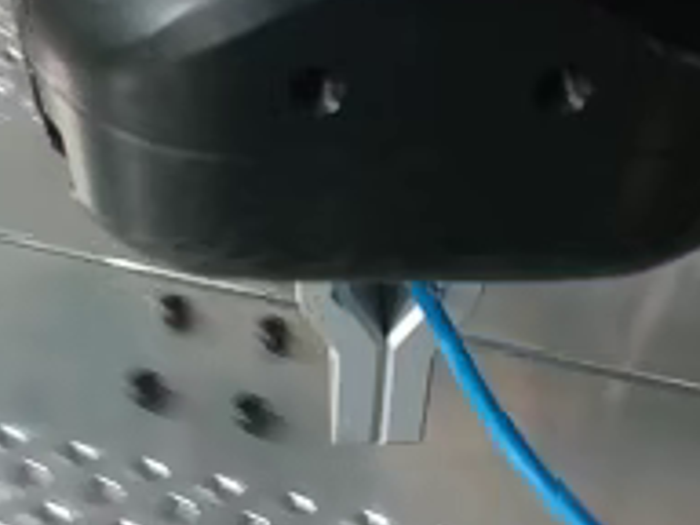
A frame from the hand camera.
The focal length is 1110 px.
[request] Let me know the depth of the spot at pixel (202, 504). Tell me briefly.
[reply] Roughly 28.5cm.
[request] Work out how far the spot at pixel (475, 329) is from the camera's viewpoint. Tell me briefly.
[reply] I'd estimate 33.8cm.
[request] Estimate the distance between the camera and the spot at pixel (74, 344). Tell me briefly.
[reply] It's roughly 31.8cm from the lens.
[request] From the camera, how far is the spot at pixel (165, 311)? Tell me briefly.
[reply] 32.6cm, roughly.
